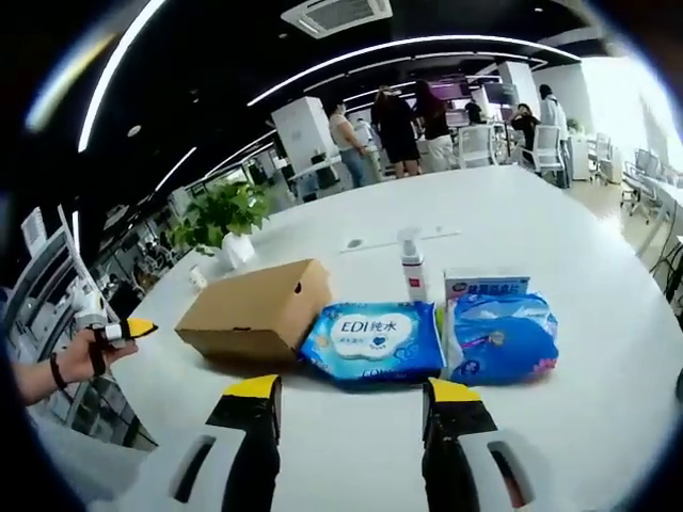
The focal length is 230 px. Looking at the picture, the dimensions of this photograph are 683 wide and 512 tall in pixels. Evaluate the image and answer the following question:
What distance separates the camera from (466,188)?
66.6 cm

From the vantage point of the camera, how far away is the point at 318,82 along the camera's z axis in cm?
384.5

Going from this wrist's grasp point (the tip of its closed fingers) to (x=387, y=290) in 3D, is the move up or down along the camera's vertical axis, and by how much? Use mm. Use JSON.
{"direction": "up", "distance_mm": 27}

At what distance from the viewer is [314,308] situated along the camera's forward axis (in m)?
0.343

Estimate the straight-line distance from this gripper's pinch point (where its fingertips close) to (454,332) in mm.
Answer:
136

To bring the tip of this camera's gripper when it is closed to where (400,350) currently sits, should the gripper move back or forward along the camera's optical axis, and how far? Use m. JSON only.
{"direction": "forward", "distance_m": 0.119}

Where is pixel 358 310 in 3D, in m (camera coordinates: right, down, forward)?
(0.011, 0.053, 0.326)

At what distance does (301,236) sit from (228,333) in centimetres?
52.7

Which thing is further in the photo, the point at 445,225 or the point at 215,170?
the point at 215,170

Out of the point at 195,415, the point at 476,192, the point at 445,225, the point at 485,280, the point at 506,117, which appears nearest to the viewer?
the point at 485,280

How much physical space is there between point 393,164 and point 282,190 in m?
3.507

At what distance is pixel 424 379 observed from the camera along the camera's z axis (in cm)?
23.0

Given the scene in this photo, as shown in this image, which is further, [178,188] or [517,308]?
[178,188]

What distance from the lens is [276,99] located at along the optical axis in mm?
3934

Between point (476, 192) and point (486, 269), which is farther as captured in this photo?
point (476, 192)

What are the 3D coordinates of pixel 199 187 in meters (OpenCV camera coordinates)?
(-4.389, -2.533, 5.085)

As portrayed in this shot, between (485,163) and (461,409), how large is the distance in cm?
269.7

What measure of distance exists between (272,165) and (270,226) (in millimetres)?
5392

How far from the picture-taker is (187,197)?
489.6 cm

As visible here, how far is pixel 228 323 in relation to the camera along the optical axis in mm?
298

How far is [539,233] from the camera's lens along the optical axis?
0.356 m

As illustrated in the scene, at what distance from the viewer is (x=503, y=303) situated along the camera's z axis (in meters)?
0.202

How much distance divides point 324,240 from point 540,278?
55.8 cm

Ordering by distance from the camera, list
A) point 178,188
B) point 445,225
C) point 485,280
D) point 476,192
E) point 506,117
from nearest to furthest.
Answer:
point 485,280
point 445,225
point 476,192
point 506,117
point 178,188

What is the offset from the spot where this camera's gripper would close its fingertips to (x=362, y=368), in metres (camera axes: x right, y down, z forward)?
(0.002, 0.054, 0.118)

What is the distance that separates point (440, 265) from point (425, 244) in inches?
3.34

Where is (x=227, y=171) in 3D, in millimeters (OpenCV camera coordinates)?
(-3522, -2968, 5274)
